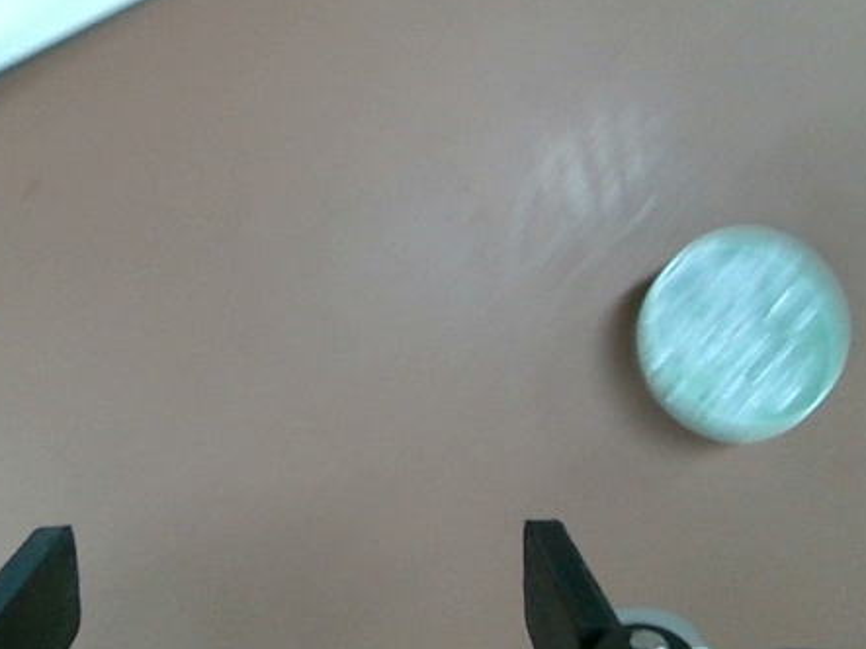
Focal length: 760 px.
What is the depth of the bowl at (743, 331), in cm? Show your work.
Physical size: about 13.6 cm
Edge pixels: (670, 261), (817, 408)
Apparent size = sqrt((817 - 670)^2 + (408 - 261)^2) = 208 px
Distance = focal length * physical size / apparent size = 760 * 13.6 / 208 = 49.7 cm
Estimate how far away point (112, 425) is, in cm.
55.6
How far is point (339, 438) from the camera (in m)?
0.553
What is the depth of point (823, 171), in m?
0.578
